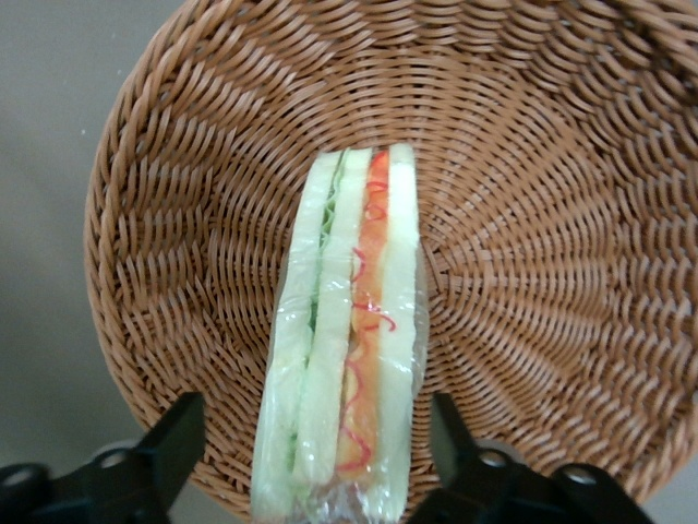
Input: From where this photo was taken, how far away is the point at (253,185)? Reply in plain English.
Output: Looks like 0.219 m.
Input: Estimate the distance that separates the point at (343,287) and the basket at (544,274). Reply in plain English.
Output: Straight line: 0.120 m.
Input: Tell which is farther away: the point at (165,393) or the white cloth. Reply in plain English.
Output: I'd need a view that shows the white cloth, and this one doesn't.
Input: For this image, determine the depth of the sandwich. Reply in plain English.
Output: Close to 0.141 m.
